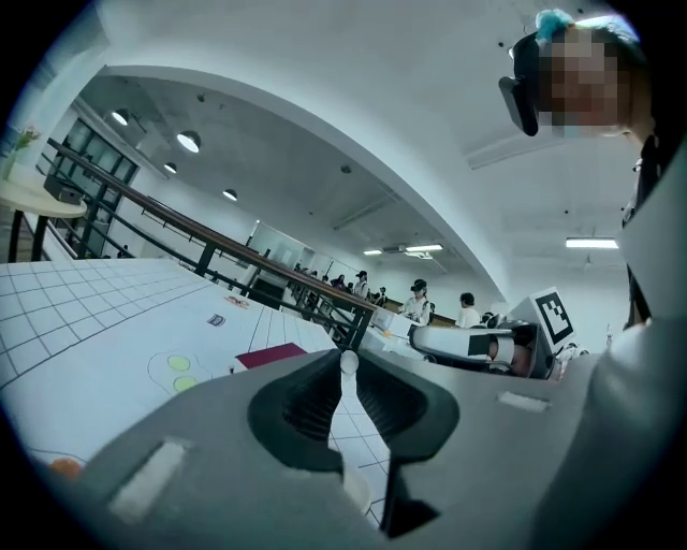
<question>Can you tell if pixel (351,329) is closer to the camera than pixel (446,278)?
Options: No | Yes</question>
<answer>Yes</answer>
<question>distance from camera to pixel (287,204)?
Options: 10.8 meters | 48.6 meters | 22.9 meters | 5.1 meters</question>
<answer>5.1 meters</answer>
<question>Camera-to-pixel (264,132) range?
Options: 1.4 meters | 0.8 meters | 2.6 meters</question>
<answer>2.6 meters</answer>
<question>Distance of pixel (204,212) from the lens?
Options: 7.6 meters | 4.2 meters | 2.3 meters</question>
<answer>4.2 meters</answer>
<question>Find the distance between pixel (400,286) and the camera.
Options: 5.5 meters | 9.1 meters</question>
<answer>5.5 meters</answer>
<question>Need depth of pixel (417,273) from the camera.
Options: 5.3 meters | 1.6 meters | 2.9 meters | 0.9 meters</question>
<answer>5.3 meters</answer>
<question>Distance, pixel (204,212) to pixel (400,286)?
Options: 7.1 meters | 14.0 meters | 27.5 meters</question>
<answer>7.1 meters</answer>
